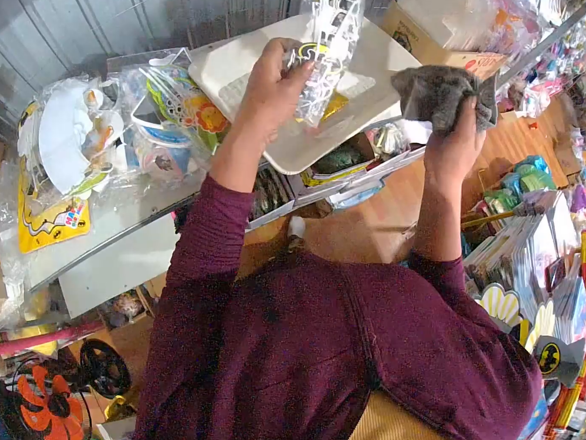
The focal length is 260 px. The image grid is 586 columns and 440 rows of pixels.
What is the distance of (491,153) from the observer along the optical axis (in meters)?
1.80

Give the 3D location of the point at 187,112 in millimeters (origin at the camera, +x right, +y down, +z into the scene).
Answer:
(-141, -144, 307)

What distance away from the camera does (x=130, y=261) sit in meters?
0.76

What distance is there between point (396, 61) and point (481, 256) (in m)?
0.66

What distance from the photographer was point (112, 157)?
0.28 metres

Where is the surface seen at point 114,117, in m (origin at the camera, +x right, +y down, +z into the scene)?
(-0.238, -0.137, 0.267)

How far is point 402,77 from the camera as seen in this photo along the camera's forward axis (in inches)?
11.09

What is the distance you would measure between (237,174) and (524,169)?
6.956 feet

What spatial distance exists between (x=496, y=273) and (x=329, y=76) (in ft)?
2.24

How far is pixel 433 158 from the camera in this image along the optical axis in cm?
27.6

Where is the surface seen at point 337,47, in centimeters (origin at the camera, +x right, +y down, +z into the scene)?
(5.0, -20.2, 25.4)

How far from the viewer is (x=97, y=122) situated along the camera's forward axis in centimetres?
25.3

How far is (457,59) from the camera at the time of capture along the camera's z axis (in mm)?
344

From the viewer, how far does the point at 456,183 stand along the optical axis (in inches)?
10.46

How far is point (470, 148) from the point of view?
23.4cm

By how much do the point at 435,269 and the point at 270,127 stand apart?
0.29 m
